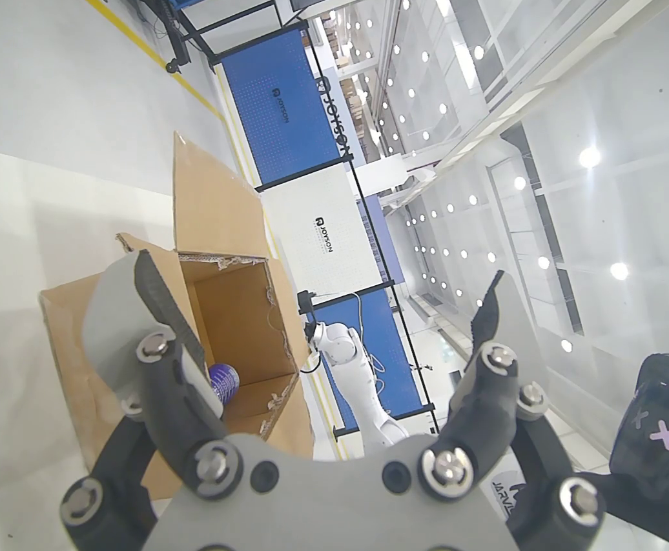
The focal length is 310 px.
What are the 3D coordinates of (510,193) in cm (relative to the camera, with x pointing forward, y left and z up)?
(529.5, -310.0, 143.4)

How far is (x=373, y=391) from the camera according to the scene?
2.850 feet

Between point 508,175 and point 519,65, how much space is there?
1737mm

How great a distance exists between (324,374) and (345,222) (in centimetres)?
165.7

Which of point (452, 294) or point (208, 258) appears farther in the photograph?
point (452, 294)

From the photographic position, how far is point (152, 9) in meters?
1.876

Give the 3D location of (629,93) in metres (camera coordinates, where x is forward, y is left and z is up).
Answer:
(3.264, -3.486, 2.130)

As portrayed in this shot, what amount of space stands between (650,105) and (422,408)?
428.6 cm

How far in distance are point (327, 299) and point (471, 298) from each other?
4861mm

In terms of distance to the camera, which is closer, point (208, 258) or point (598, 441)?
point (208, 258)

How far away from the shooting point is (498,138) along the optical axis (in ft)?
17.018

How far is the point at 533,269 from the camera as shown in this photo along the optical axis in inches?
208.84

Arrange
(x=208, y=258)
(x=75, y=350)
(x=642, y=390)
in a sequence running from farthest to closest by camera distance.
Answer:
(x=642, y=390) → (x=208, y=258) → (x=75, y=350)

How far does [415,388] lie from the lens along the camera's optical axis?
3.384 m

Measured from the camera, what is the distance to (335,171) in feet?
10.211

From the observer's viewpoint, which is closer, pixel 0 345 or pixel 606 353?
pixel 0 345

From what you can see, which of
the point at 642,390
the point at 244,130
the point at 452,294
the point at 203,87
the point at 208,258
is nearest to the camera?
the point at 208,258

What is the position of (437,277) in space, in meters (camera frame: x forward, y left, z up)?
(7.087, -2.360, -0.051)

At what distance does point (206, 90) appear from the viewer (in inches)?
110.13

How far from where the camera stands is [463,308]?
7.092 m

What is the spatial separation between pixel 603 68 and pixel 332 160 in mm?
3642

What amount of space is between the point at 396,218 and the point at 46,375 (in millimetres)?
6995

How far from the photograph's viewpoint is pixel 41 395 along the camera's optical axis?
11.16 inches
